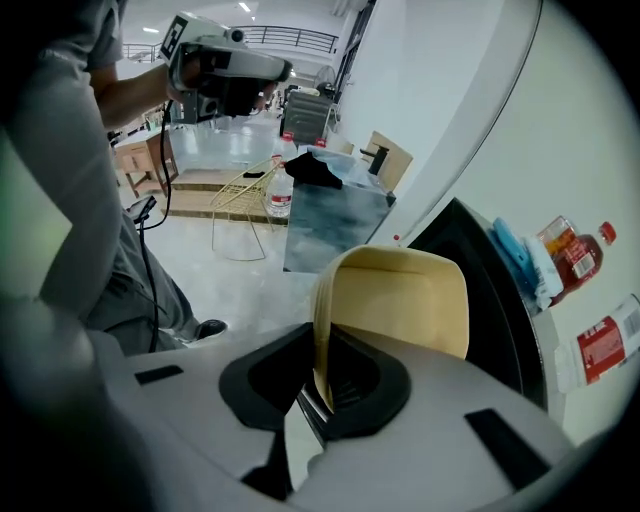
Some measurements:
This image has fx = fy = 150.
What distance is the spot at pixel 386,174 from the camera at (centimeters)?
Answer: 78.6 centimeters
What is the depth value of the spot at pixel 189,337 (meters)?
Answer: 0.581 meters
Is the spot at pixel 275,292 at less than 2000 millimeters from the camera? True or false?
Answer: True
